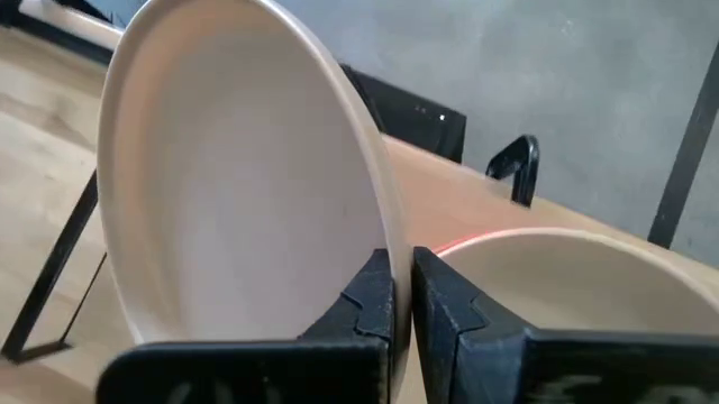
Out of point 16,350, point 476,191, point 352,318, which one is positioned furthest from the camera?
point 16,350

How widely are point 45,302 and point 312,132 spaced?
1.457 feet

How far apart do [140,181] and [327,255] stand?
0.407ft

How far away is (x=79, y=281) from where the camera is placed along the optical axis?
15.40 inches

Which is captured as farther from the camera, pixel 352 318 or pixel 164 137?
pixel 164 137

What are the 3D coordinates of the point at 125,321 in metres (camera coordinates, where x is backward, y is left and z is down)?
(-0.383, 0.255, 0.126)

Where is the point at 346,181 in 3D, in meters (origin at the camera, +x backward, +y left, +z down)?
(-0.115, 0.006, -0.007)

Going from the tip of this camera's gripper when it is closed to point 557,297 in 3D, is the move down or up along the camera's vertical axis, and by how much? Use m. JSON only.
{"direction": "down", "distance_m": 0.036}

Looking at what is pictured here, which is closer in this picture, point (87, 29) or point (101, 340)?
point (101, 340)

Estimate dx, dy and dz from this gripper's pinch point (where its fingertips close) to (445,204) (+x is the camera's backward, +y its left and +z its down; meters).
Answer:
(-0.121, -0.039, -0.017)

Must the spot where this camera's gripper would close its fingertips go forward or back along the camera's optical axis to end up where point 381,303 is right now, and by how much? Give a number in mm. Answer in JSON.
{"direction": "back", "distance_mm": 39}

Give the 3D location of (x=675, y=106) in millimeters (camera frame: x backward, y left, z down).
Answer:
(-1219, -1045, -328)

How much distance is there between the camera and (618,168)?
3.933 feet

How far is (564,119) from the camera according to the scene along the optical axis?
1231 mm

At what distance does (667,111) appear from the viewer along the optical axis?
121.8 centimetres

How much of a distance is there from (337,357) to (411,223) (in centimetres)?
19.8

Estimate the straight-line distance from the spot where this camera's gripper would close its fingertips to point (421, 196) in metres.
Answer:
0.127

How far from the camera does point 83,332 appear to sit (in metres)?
0.384

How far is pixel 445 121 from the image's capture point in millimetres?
731

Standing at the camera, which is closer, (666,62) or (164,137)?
(164,137)

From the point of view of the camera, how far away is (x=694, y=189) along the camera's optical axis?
118.0 centimetres

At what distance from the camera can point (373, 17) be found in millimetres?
1322

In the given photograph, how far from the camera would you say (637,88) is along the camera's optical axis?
1.234 m

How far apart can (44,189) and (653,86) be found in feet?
5.320

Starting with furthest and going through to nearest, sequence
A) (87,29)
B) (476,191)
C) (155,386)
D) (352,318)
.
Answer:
(87,29), (476,191), (352,318), (155,386)

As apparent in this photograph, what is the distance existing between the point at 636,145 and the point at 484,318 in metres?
1.458
